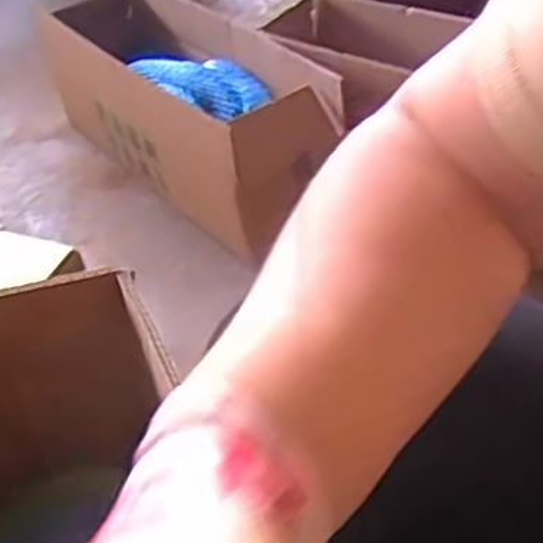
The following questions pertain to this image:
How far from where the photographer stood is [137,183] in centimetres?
113.8

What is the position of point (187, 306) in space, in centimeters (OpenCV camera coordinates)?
(-10.3, 4.3, 100.2)

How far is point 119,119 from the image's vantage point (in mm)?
1062

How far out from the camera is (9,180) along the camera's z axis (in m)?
1.195

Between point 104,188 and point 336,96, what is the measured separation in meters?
0.402

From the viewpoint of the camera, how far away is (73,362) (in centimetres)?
54.3

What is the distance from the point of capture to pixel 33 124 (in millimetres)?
1298

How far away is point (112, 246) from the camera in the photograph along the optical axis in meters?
1.085

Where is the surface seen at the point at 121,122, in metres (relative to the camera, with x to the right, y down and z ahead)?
(-0.195, -0.194, 1.065)

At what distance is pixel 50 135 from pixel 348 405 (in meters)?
1.133

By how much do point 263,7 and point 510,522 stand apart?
4.340 ft

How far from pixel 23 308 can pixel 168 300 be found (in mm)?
509

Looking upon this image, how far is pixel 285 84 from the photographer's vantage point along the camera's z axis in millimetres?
1029

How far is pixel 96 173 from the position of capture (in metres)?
1.185

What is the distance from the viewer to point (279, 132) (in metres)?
0.933

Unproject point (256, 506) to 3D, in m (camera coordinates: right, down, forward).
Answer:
(-0.003, 0.052, 0.179)

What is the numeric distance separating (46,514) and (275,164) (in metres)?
0.503
